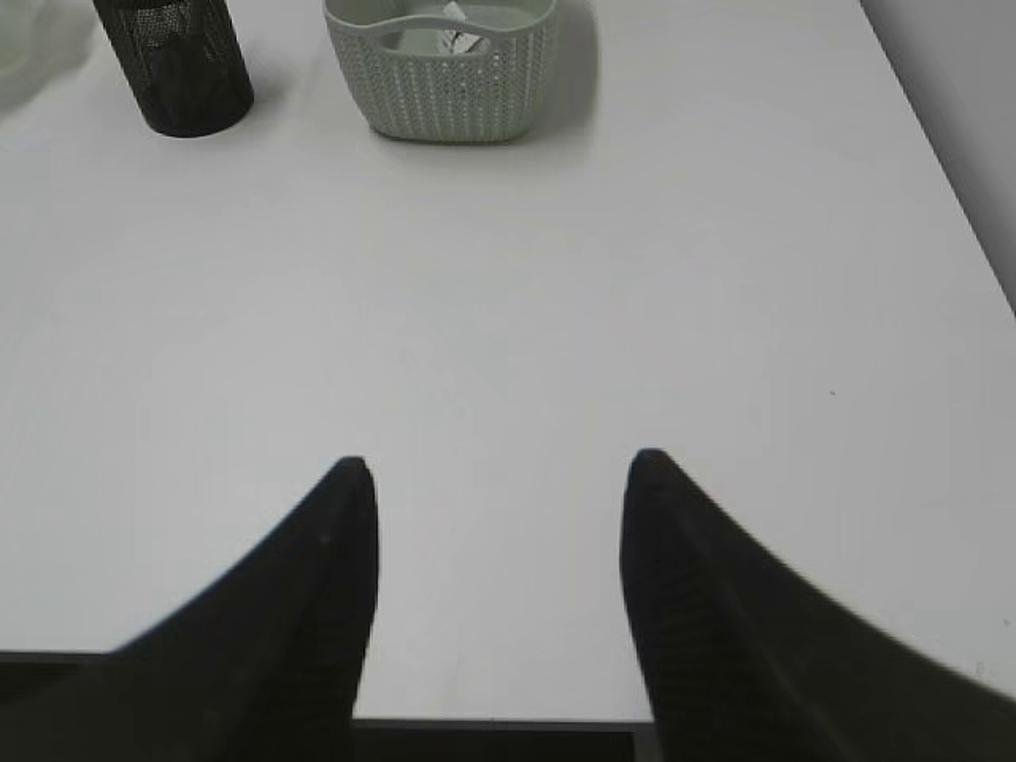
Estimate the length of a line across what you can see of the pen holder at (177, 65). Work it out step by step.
Real size ≈ 7.5 cm
Edge pixels: (126, 76), (236, 39)
Size in the image = √((236 - 126)² + (76 - 39)²) = 116 px
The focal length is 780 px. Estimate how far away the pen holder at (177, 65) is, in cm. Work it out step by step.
Distance = focal length × real size / size in the image = 780 × 7.5 / 116 = 50.4 cm
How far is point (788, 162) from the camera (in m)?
0.506
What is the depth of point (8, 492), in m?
0.374
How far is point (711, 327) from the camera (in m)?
0.424
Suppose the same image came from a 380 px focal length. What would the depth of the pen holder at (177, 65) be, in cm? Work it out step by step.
Distance = focal length × real size / size in the image = 380 × 7.5 / 116 = 24.6 cm
